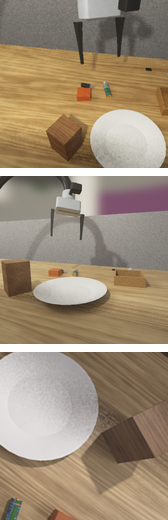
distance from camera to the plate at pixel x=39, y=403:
32.3 centimetres
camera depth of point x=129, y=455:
31.4 centimetres
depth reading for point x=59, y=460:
31.7 centimetres
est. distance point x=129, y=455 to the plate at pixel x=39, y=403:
17.0 centimetres
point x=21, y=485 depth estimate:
28.5 centimetres
